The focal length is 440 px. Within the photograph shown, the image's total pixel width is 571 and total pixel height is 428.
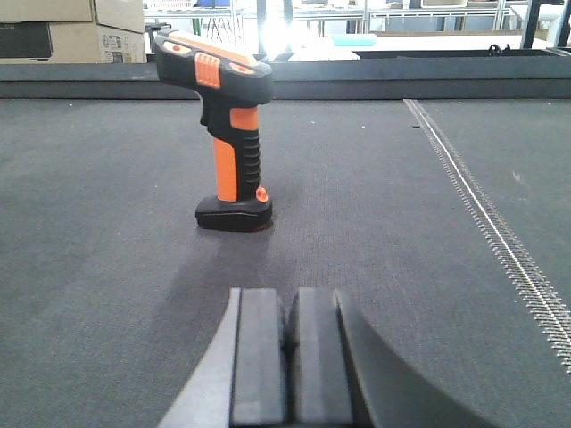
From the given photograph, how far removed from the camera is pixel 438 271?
381mm

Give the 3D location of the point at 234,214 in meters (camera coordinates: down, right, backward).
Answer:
(0.013, -0.053, -0.441)

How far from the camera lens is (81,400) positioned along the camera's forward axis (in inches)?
10.59

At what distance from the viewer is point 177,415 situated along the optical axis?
0.241ft

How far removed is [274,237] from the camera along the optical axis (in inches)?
17.34

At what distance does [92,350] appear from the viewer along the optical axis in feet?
1.00

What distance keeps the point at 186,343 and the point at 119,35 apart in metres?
1.00

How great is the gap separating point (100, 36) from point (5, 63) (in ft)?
0.77

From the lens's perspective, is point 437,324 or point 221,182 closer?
point 437,324

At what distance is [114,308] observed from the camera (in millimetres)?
346

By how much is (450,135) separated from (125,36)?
2.767 feet

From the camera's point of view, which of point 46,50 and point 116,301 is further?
point 46,50

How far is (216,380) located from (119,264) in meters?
0.35

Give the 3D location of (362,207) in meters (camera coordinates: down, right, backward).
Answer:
(0.007, 0.083, -0.495)

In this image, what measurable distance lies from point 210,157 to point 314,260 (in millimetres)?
319

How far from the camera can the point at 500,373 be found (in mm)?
280

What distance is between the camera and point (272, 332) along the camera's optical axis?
93 millimetres

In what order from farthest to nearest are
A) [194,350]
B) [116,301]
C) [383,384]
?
[116,301] > [194,350] > [383,384]

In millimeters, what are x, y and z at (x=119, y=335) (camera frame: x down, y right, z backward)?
(96, -119, -318)

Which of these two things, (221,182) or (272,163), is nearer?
(221,182)

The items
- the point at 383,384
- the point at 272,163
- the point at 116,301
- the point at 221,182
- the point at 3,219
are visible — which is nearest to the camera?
the point at 383,384

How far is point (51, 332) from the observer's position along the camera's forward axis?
0.32 m

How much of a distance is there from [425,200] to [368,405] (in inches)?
18.25
